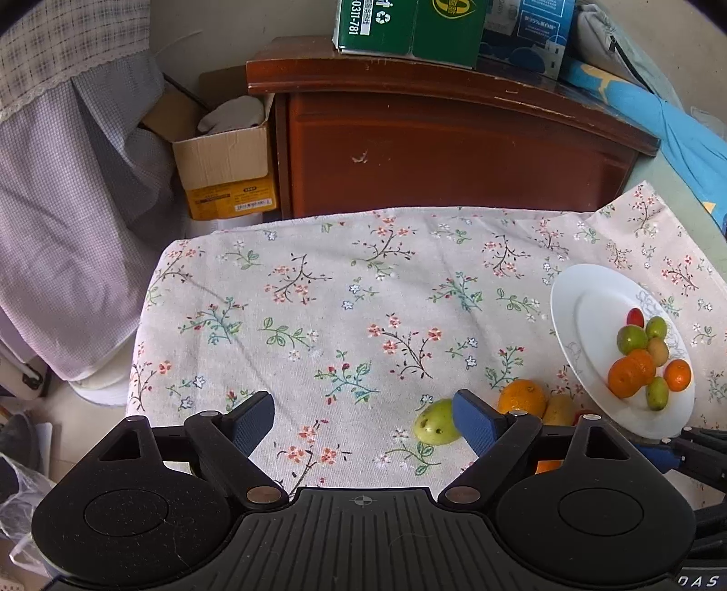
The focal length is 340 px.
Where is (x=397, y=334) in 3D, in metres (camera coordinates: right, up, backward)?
(0.025, -0.016, -0.257)

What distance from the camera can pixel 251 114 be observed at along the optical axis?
0.474m

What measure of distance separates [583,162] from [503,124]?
0.138 m

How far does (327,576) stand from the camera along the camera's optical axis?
0.039 meters

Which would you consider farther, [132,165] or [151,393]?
[132,165]

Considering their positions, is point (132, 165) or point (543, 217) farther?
point (543, 217)

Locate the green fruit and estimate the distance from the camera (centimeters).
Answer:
[435, 423], 19.1 centimeters

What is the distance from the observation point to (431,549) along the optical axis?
44 millimetres

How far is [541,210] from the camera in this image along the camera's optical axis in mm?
376

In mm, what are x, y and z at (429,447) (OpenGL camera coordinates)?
(42, -85, -203)

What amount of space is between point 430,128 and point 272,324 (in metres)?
0.222

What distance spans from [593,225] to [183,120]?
635 mm

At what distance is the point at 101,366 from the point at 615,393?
2.163 feet

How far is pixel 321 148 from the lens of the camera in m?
0.276

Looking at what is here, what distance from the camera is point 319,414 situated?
212mm

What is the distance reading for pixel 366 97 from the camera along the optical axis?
24.3 cm

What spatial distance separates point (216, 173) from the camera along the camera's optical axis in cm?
38.5

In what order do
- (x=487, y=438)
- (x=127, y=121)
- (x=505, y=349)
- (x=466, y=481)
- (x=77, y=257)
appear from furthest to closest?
(x=77, y=257), (x=127, y=121), (x=505, y=349), (x=487, y=438), (x=466, y=481)
